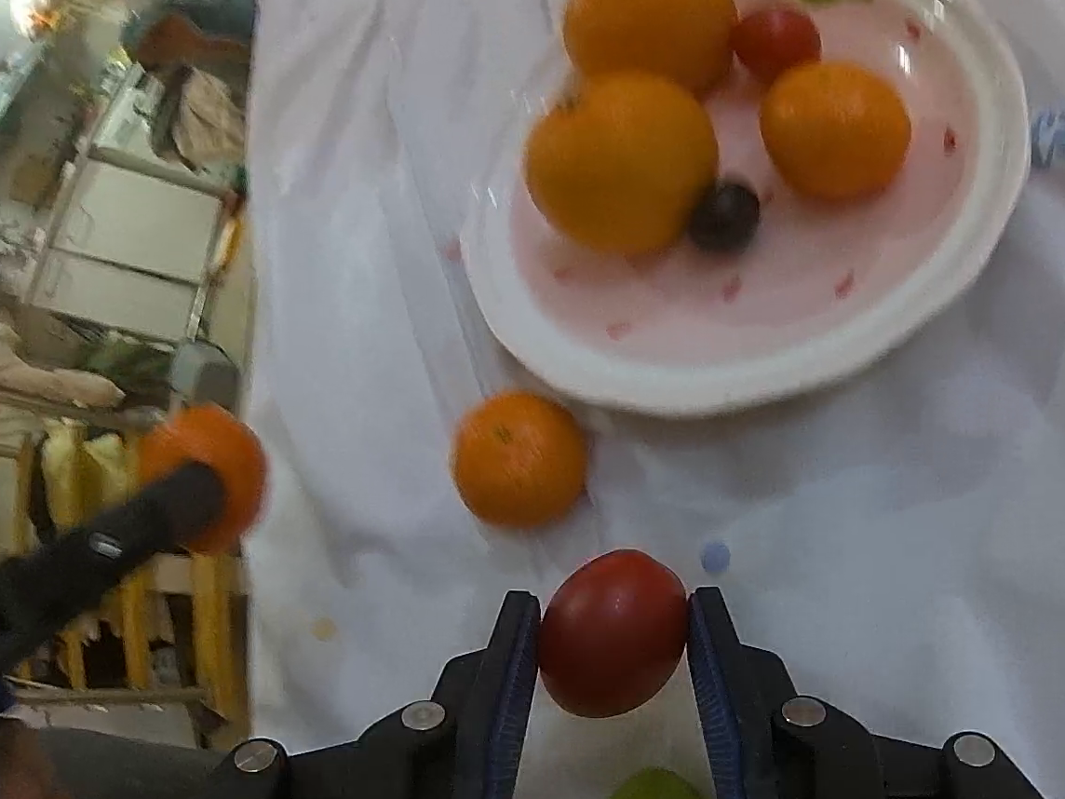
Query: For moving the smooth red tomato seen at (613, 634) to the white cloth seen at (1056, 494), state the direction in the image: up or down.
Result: Up
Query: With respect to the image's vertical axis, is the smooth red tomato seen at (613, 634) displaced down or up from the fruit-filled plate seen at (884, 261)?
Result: Down
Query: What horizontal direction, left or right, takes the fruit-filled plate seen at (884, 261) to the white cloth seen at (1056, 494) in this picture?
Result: Right
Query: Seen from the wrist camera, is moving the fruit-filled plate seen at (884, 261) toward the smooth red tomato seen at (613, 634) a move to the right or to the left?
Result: Left
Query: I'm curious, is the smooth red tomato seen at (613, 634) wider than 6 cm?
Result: No
